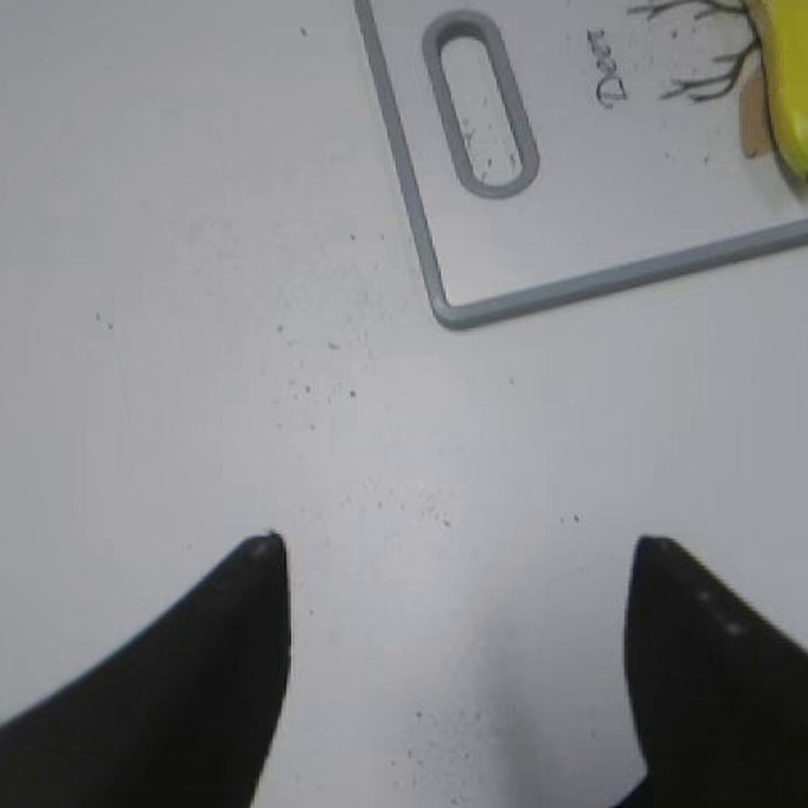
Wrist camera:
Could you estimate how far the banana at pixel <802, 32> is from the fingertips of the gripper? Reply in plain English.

The Euclidean distance from the gripper fingertips to the banana at pixel <802, 32> is 34.0 cm.

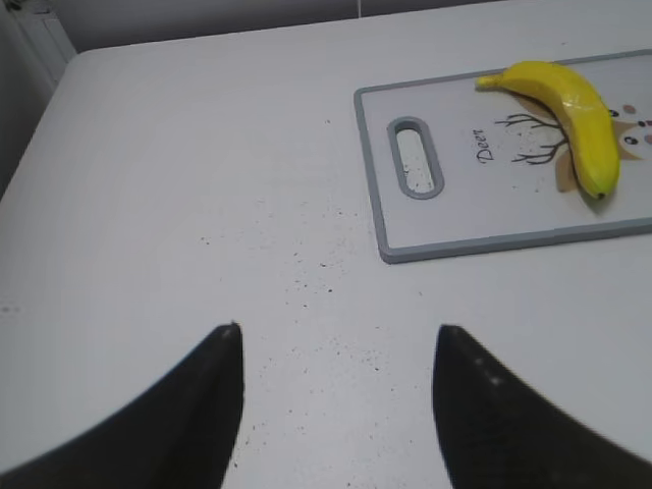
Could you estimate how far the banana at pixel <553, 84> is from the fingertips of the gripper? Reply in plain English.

The Euclidean distance from the gripper fingertips to the banana at pixel <553, 84> is 43.1 cm.

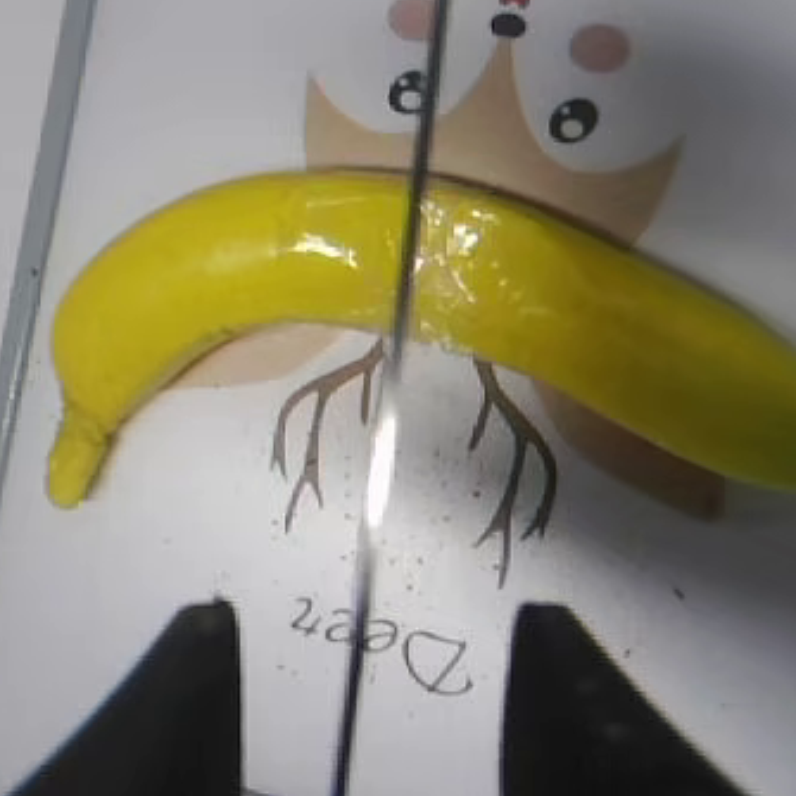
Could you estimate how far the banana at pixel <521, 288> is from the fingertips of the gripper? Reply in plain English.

The Euclidean distance from the gripper fingertips to the banana at pixel <521, 288> is 13.2 cm.

